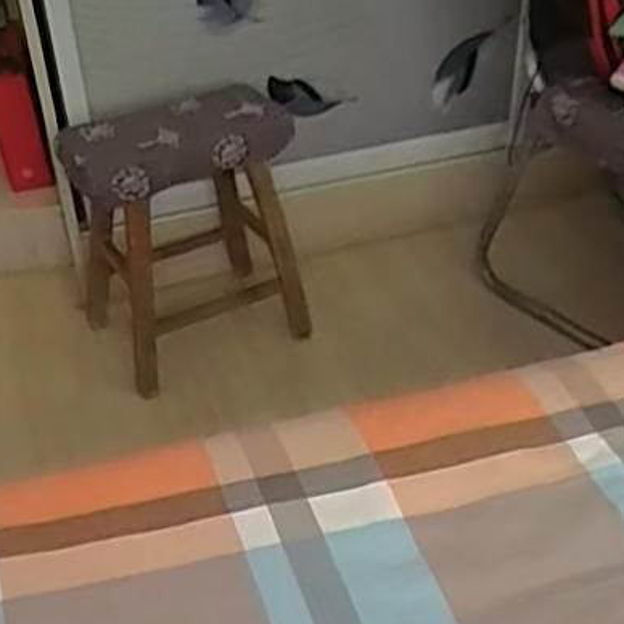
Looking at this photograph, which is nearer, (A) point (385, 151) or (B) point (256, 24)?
(B) point (256, 24)

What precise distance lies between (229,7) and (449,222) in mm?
592

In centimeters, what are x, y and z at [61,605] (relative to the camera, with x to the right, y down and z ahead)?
(-17.7, 20.8, 67.0)

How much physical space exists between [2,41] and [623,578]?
5.628 feet

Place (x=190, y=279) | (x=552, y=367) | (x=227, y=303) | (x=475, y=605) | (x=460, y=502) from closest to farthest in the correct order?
(x=475, y=605) → (x=460, y=502) → (x=552, y=367) → (x=227, y=303) → (x=190, y=279)

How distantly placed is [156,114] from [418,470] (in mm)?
873

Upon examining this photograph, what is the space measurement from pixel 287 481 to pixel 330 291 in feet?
3.807

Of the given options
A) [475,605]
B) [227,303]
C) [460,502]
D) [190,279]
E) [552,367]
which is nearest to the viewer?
[475,605]

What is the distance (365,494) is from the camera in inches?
30.04

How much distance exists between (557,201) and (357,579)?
1.340m

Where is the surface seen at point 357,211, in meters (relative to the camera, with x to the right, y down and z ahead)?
(0.086, -0.191, 1.872)

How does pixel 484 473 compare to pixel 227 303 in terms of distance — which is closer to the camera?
pixel 484 473

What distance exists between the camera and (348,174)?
1.845m

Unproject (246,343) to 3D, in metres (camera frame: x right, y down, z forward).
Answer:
(-0.112, 0.054, 1.660)

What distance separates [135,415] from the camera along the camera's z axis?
1.689m

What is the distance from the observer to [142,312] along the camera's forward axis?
1.604m

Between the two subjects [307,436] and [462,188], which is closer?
[307,436]

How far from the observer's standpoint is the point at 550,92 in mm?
1511

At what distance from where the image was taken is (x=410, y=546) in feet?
2.400

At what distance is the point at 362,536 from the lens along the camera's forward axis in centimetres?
73.6

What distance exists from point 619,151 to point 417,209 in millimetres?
520

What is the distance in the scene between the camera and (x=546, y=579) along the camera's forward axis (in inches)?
28.08

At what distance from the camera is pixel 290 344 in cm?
169.5
